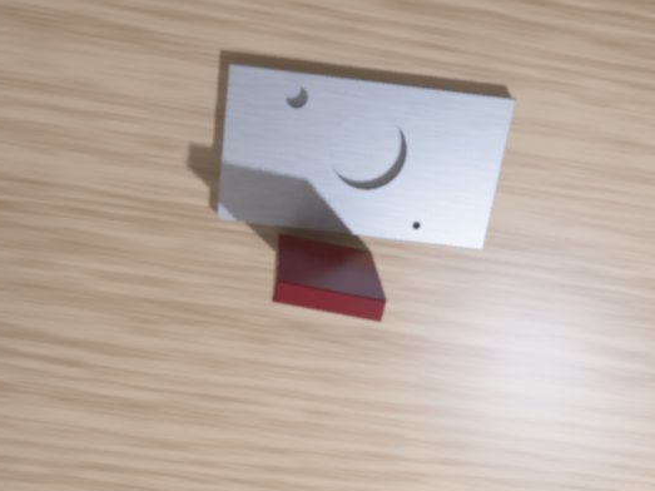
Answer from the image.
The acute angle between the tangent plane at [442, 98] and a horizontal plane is 1°.
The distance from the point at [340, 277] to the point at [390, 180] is 6.5 cm.
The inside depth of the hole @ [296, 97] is 0.6 cm.
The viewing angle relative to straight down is 18°.
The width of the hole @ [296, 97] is 1.1 cm.
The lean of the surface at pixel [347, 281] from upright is 0°.
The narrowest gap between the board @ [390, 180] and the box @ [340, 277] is 0.6 cm.
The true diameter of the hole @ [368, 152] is 3.9 cm.
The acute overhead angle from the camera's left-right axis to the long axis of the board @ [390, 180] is 8°.
